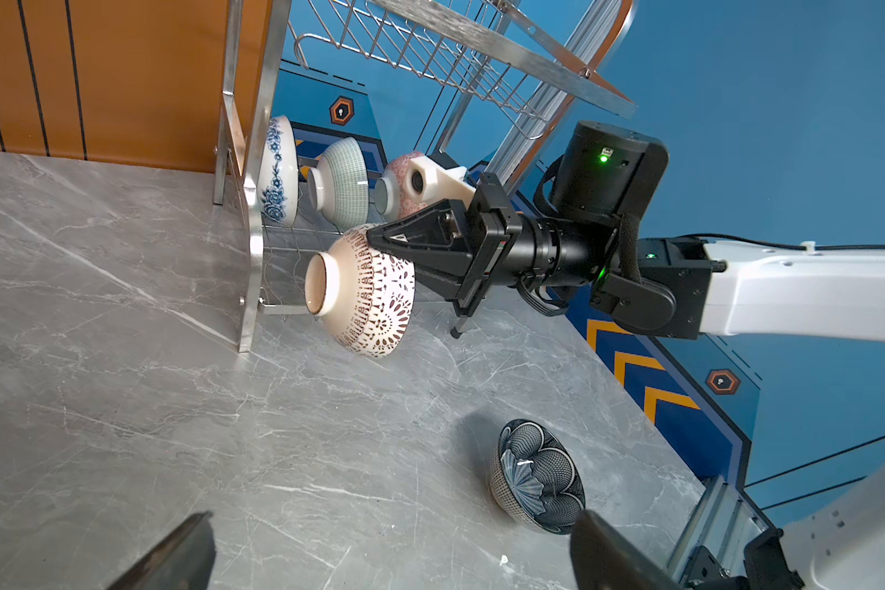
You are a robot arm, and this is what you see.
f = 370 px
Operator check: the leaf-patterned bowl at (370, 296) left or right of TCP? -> left
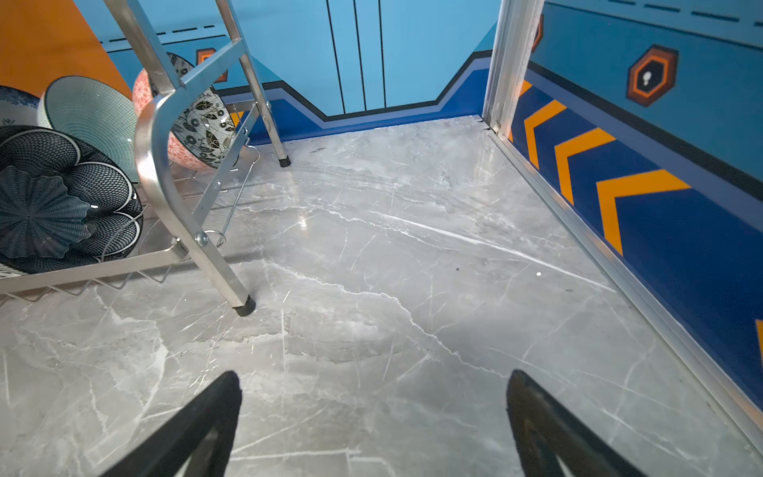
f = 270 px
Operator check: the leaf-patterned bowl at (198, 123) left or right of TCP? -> left
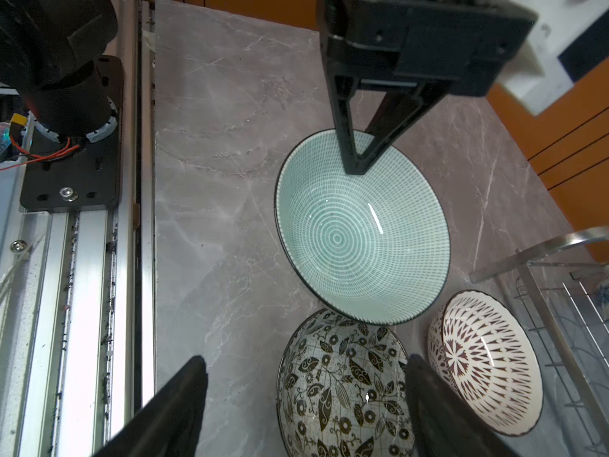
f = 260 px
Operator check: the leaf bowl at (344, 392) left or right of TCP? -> right
